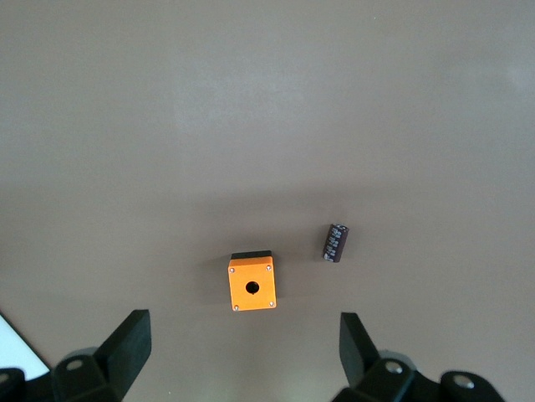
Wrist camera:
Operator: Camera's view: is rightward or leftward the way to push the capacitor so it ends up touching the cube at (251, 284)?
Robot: leftward
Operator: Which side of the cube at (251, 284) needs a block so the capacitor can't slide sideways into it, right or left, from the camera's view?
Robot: right
